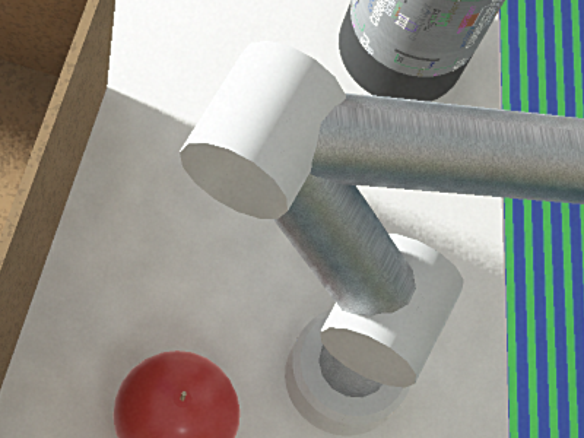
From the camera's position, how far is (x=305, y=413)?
32.52 inches

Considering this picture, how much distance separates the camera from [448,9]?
823 millimetres

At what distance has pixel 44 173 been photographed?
2.357ft

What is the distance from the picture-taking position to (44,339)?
0.829 meters

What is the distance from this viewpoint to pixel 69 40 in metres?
0.849

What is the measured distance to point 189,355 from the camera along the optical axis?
78.3 cm

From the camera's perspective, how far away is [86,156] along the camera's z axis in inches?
34.64
